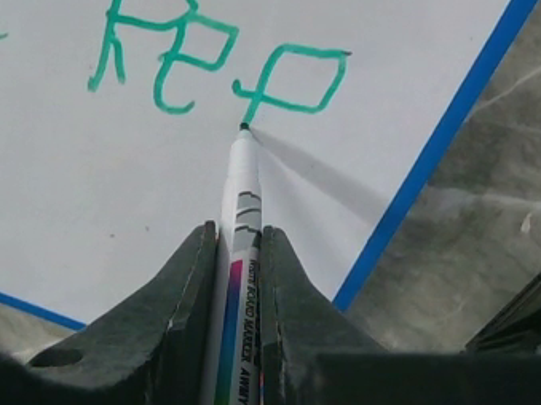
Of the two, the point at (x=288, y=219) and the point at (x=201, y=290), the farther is the point at (x=288, y=219).
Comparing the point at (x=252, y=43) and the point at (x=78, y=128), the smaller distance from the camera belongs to the point at (x=252, y=43).
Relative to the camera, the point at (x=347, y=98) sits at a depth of 17.1 cm.
